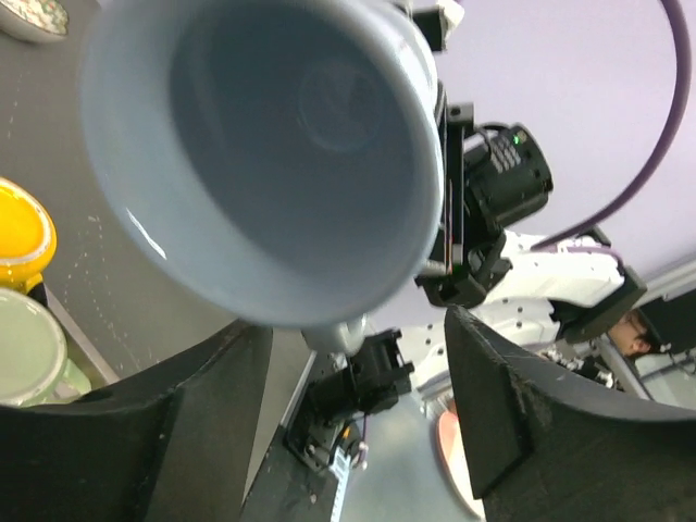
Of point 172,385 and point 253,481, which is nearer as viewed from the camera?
point 172,385

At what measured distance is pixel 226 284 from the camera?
109 millimetres

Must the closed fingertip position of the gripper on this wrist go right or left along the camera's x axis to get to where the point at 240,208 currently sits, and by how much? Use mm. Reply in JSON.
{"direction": "left", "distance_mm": 34}

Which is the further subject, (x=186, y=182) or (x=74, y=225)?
(x=74, y=225)

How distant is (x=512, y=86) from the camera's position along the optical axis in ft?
2.26

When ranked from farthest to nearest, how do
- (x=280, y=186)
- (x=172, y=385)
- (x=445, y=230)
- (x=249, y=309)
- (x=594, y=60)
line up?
(x=594, y=60) > (x=445, y=230) > (x=280, y=186) > (x=249, y=309) > (x=172, y=385)

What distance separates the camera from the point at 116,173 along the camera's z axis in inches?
3.72

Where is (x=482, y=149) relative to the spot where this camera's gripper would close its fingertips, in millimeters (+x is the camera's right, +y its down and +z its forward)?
(88, -97, 144)

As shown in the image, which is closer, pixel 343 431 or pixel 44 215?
pixel 44 215

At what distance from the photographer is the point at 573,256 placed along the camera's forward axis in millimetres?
432

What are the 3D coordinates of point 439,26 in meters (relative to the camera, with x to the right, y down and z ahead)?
(0.051, -0.138, 0.247)

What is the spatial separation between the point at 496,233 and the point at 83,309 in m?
0.36

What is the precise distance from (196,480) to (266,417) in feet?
1.47

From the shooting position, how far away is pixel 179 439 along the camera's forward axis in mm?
75

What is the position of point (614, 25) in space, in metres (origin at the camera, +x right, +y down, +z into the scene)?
(0.396, -0.358, 0.636)

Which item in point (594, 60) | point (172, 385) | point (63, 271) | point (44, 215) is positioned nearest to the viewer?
point (172, 385)

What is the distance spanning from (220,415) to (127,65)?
0.258ft

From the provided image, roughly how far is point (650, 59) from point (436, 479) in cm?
78.7

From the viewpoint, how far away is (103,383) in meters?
0.35

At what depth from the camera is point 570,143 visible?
709 mm

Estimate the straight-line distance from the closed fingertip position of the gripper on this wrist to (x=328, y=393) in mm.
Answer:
438

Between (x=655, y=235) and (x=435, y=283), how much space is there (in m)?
0.62

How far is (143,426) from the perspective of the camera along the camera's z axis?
0.207ft

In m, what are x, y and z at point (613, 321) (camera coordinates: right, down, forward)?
(0.303, 0.069, 0.489)

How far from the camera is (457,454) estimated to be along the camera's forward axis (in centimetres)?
86.7

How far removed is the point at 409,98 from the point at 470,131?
7.14 inches

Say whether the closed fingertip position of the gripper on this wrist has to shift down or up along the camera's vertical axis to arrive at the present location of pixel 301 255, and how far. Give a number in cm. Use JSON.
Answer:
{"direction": "up", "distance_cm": 2.1}
